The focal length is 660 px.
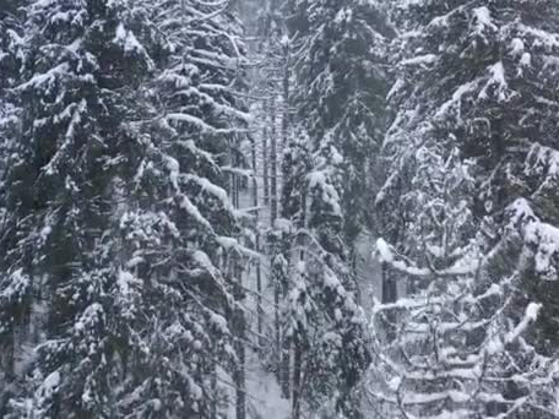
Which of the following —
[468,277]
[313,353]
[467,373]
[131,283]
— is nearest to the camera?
[467,373]

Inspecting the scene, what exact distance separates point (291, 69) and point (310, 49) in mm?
1989

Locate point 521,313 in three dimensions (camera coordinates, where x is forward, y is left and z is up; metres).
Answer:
(11.31, -4.17, -1.78)

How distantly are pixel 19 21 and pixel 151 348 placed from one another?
38.8ft

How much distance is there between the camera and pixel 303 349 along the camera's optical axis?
1916 cm

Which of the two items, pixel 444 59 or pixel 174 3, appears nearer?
pixel 444 59

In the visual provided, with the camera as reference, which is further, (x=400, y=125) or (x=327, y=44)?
(x=327, y=44)

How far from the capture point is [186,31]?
15694mm

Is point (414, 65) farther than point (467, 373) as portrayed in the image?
Yes

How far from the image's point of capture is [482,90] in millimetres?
11455

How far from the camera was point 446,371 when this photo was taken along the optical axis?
7670 mm

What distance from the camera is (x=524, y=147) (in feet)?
39.5

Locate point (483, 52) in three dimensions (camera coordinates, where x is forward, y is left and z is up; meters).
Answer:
(11.92, -3.70, 2.86)

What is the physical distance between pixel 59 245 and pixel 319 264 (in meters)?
8.50

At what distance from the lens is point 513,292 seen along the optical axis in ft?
32.6

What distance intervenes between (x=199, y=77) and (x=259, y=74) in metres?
19.2

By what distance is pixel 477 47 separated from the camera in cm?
1183

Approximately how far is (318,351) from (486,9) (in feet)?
35.5

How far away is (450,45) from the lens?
1272cm

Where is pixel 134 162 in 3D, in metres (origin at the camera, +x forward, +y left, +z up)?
(13.17, 2.89, 0.94)

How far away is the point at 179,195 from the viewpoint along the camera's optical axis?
14.0m

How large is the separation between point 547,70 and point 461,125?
1758mm

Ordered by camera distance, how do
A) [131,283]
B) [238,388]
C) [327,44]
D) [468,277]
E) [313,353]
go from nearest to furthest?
1. [468,277]
2. [131,283]
3. [238,388]
4. [313,353]
5. [327,44]
